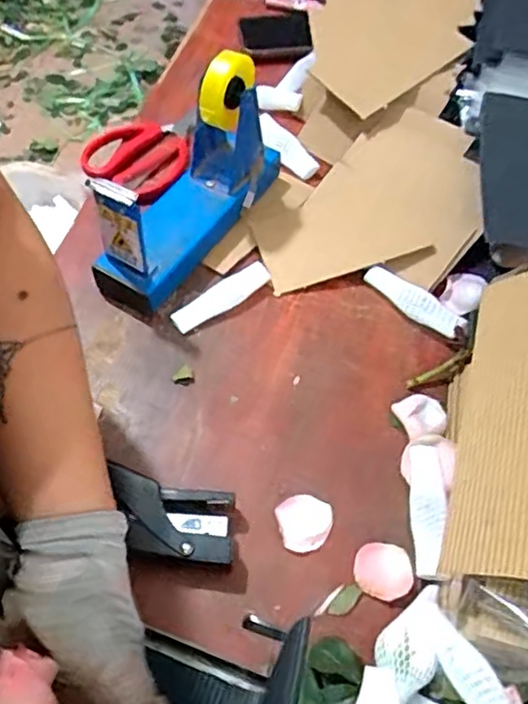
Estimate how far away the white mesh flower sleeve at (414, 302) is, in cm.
52.1
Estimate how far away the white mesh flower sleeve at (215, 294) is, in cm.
53.6
